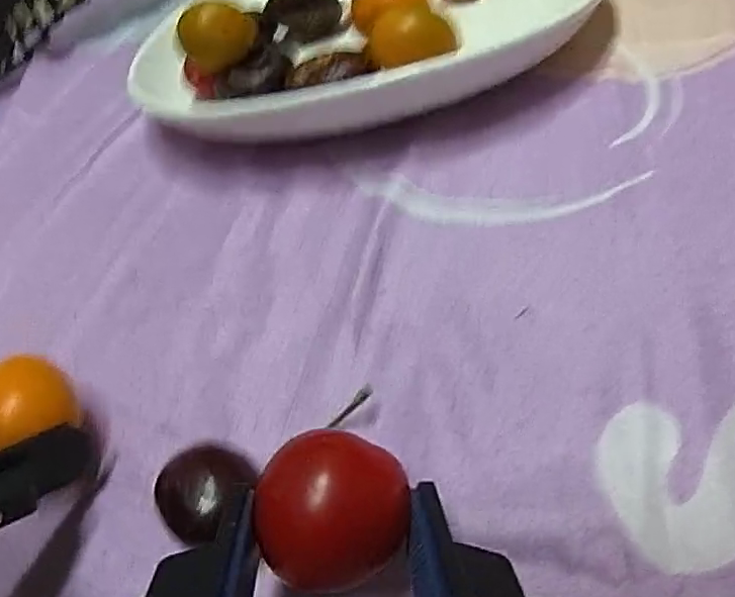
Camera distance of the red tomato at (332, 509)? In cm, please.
10.7 centimeters
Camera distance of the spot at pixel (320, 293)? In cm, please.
20.0 centimeters
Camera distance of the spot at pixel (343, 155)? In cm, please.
25.0 centimeters
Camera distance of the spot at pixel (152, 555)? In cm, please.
15.1 centimeters
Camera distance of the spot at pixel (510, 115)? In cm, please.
23.9 centimeters
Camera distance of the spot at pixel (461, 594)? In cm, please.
8.4 centimeters
